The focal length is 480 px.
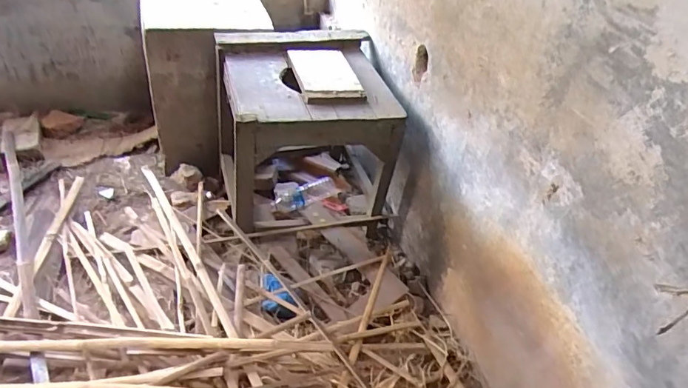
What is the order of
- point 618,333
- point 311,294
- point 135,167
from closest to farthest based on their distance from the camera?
point 618,333 < point 311,294 < point 135,167

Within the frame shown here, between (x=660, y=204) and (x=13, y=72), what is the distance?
1.798 m

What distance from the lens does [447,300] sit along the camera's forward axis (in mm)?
1224

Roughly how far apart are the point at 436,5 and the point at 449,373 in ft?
2.755

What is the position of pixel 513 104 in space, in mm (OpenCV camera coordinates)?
(320, -170, 911)

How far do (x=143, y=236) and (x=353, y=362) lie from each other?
0.662m

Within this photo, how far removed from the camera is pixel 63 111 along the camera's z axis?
5.478 ft

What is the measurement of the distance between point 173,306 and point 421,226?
665 millimetres

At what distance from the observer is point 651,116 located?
0.649 meters

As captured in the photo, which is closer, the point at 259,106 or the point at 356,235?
the point at 259,106

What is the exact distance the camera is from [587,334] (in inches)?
31.79

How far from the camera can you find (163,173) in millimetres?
1570

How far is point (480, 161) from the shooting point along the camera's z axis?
1026mm

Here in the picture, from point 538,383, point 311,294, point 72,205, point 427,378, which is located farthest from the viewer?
point 72,205

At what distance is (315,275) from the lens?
1.290 meters

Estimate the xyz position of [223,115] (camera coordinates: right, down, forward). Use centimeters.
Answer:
(-36.3, -23.5, 145.7)

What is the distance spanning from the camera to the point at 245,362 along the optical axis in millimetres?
1021

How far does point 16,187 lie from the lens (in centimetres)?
136.3

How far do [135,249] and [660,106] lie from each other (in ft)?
3.902

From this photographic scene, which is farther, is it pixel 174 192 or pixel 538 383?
pixel 174 192

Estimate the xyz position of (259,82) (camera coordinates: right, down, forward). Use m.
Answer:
(-0.215, -0.283, 1.227)

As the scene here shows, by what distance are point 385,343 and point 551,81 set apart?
0.683m

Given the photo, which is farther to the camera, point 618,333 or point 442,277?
point 442,277
